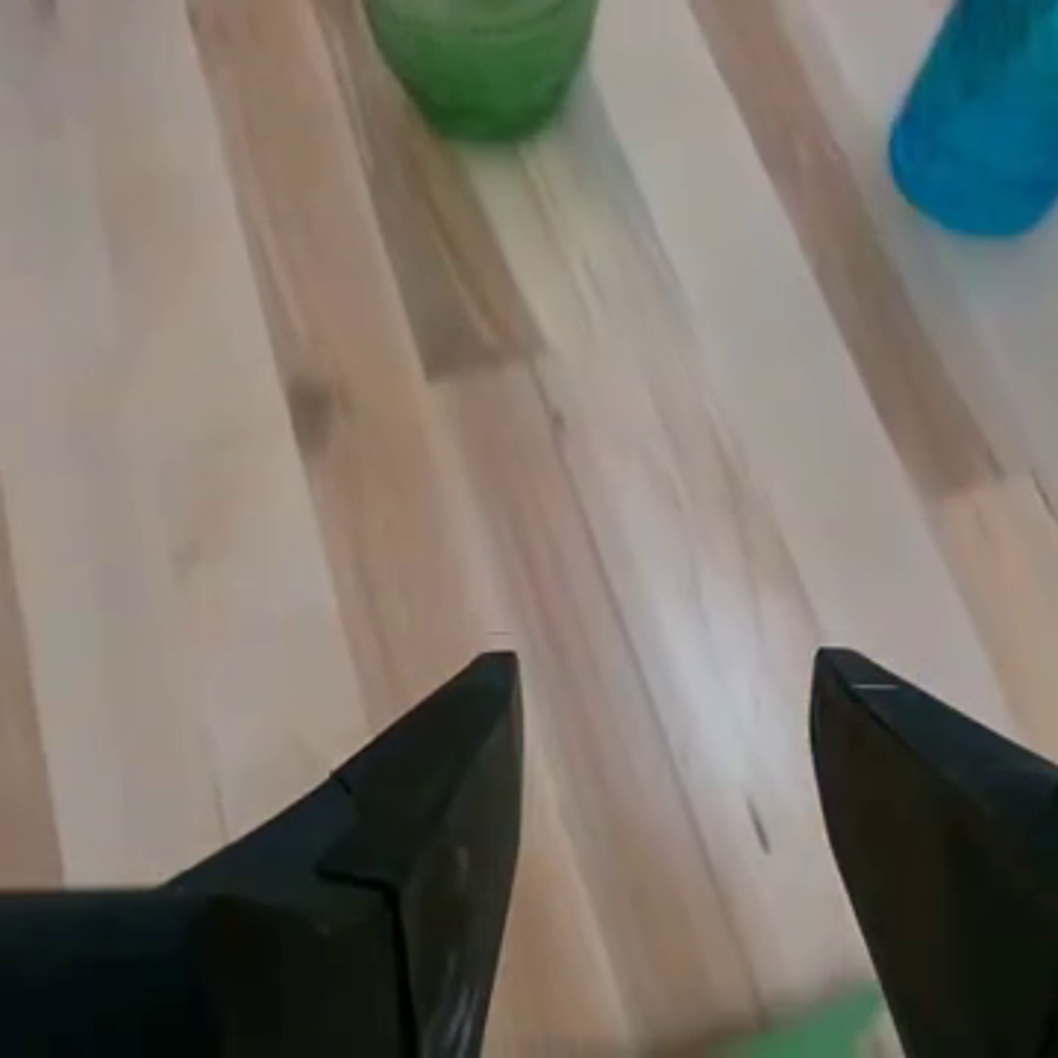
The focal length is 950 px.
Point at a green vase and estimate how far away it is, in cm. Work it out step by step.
Pixel: (483, 57)
Endpoints: (395, 70), (577, 70)
Size in pixels = 577 − 395 = 182 px
Actual size ≈ 5.7 cm
Depth = focal length × actual size ÷ size in pixels = 950 × 5.7 ÷ 182 = 29.8 cm
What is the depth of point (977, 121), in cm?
28.2
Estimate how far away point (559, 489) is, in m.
0.29
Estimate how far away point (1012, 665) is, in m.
0.28
